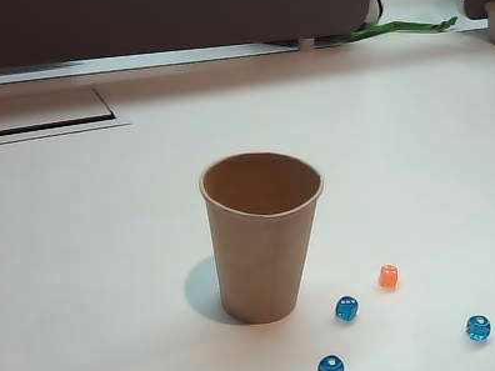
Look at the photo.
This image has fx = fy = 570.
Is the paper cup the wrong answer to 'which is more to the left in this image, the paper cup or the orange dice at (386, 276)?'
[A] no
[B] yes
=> A
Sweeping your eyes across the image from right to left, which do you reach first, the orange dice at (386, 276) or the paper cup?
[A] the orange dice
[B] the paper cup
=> A
